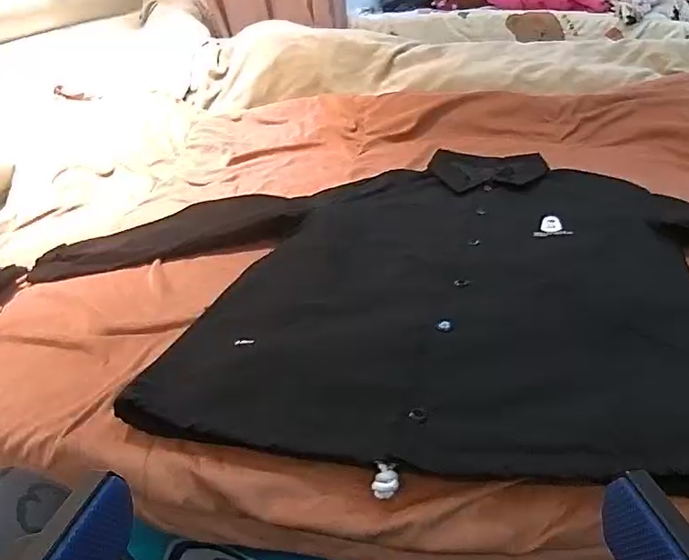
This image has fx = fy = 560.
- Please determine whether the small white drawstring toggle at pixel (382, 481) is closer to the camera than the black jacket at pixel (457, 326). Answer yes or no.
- yes
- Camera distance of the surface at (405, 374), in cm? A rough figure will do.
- That's 42 cm.
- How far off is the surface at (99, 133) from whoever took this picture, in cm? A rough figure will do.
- Estimated at 121 cm.
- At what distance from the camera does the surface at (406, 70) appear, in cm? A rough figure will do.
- 130 cm, roughly.
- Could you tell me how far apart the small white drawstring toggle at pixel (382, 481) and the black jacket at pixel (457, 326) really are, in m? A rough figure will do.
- Just about 0.17 m.
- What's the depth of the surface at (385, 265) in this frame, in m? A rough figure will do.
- That's 0.59 m.
